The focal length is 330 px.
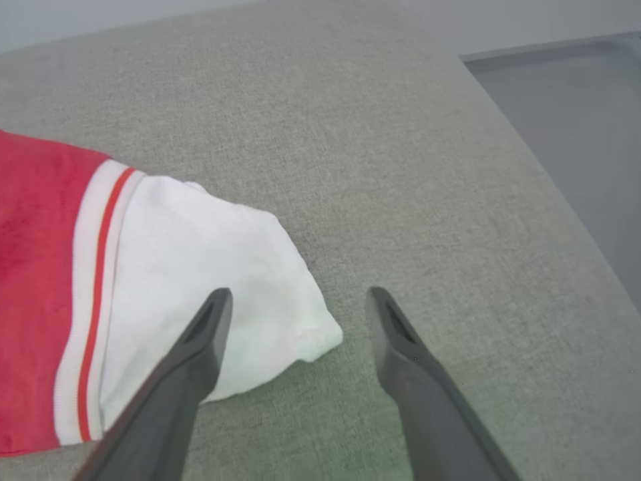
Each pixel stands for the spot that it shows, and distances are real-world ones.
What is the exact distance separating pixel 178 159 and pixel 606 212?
82.4 centimetres

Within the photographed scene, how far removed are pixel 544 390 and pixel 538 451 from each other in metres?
0.03

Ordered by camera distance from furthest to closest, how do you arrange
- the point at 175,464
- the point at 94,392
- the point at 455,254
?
1. the point at 455,254
2. the point at 94,392
3. the point at 175,464

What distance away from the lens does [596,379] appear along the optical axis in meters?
0.17

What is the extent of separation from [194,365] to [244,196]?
0.431 feet

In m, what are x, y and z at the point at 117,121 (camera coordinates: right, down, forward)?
(-0.140, -0.083, 0.214)

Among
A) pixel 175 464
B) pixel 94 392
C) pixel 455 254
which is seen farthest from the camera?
pixel 455 254

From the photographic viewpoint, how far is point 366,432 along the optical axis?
14.5cm

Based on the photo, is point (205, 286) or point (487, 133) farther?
point (487, 133)

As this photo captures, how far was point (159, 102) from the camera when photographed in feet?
0.74

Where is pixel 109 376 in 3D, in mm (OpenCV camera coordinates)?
(-93, 60, 136)

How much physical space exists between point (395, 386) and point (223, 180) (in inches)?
6.20

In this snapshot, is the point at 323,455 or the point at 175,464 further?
the point at 323,455

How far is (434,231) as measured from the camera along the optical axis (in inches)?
7.65

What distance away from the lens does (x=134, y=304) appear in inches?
5.67

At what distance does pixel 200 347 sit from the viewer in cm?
7.8

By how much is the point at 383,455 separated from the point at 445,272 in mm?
94

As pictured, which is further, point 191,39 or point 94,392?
point 191,39

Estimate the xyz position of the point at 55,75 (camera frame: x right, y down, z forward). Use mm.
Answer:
(-211, -132, 237)

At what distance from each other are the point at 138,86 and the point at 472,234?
0.25 m

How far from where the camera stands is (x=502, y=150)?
23.1 cm

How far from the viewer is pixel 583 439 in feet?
0.52

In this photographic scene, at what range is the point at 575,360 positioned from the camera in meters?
0.17
